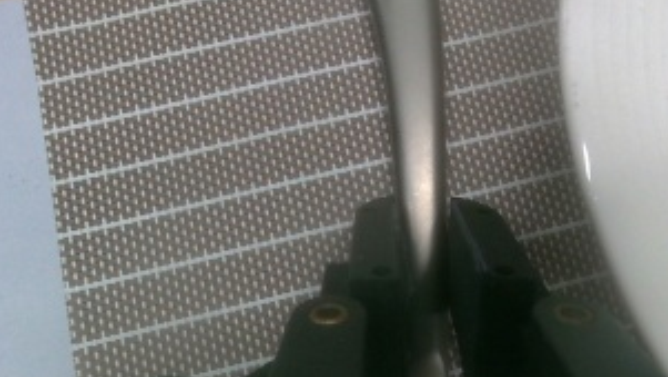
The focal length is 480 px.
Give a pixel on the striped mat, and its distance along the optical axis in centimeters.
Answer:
(207,165), 11.6 centimeters

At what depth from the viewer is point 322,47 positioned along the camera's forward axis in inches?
4.67

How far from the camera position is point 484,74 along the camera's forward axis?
11.5cm

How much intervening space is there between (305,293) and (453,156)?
4.5cm

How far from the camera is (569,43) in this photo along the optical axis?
0.263 feet

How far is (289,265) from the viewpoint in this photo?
0.110 meters

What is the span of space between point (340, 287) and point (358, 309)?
0.036ft

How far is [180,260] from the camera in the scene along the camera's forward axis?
0.368 ft

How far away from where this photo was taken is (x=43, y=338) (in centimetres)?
11.1

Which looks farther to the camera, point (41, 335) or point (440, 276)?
point (41, 335)

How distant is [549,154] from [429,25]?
0.137 feet

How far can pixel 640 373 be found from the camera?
0.182 feet

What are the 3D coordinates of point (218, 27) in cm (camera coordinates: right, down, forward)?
(-2.8, -3.9, 12.2)

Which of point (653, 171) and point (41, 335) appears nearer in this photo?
point (653, 171)

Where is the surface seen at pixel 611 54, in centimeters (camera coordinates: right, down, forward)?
(4.9, -2.4, 8.2)

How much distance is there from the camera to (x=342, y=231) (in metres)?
0.110

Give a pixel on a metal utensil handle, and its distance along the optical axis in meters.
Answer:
[416, 109], 0.099 meters

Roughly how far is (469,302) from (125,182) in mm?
83
